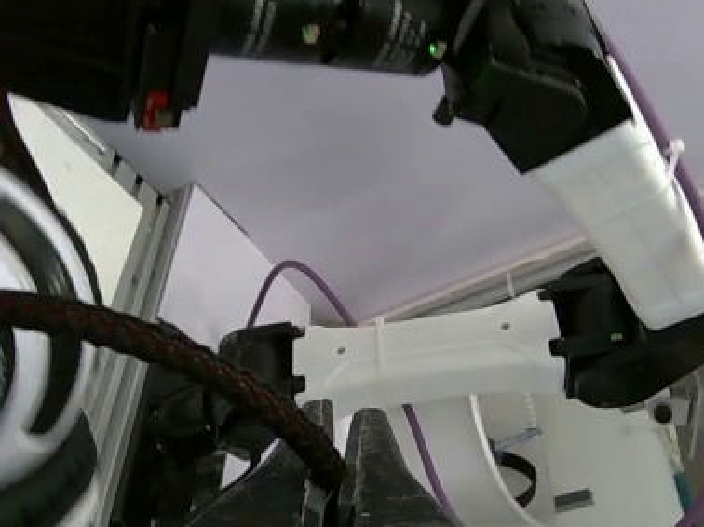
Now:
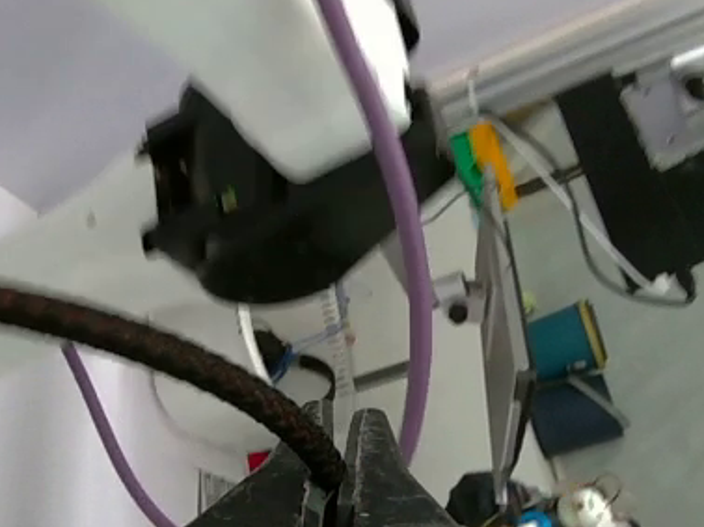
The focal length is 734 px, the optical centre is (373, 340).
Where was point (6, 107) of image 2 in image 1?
[311, 220]
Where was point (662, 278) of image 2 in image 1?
out of view
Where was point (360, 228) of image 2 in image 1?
moved
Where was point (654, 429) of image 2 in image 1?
out of view
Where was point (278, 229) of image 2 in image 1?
moved
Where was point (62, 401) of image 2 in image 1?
hidden
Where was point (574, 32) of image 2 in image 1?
out of view
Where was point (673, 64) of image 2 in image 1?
out of view
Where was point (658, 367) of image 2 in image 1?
out of view
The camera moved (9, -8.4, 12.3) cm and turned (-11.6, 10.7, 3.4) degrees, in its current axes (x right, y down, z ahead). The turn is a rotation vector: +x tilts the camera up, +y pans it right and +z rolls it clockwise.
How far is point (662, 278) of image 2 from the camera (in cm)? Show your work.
Match in image 1: out of view, so can't triangulate
Estimated depth ≈ 62.1 cm
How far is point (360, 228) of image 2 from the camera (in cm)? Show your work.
Match in image 1: it moved, so can't triangulate
Estimated depth ≈ 28.0 cm
